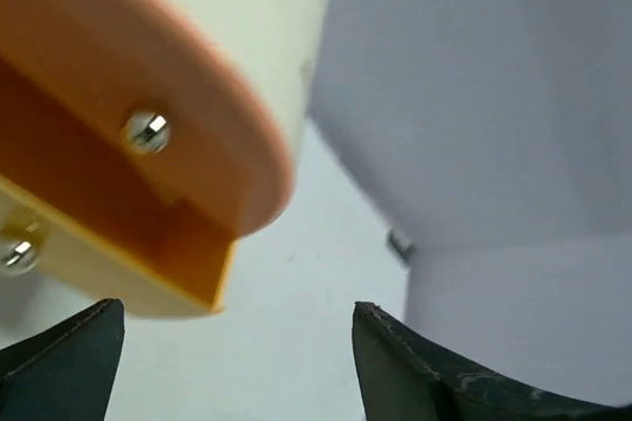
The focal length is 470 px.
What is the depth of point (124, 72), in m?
0.19
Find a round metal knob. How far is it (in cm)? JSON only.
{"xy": [147, 133], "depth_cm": 19.9}
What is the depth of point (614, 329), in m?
0.75
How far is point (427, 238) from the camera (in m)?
0.97
